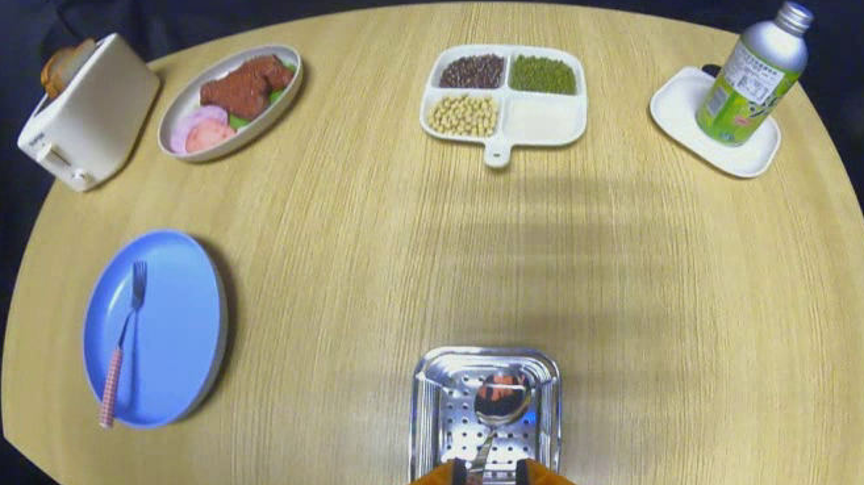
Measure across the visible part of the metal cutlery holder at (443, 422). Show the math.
Actual size ≈ 10.8 cm
Edge pixels: (410, 431), (558, 436)
Size in pixels = √((558 − 410)² + (436 − 431)²) = 148 px
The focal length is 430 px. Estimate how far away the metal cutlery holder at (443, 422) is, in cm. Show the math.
Distance from the camera = focal length × actual size ÷ size in pixels = 430 × 10.8 ÷ 148 = 31.4 cm
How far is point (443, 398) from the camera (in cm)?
30.5
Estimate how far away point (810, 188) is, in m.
0.359
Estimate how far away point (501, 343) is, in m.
0.324
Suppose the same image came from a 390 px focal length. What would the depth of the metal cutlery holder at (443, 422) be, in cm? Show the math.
Distance from the camera = focal length × actual size ÷ size in pixels = 390 × 10.8 ÷ 148 = 28.5 cm
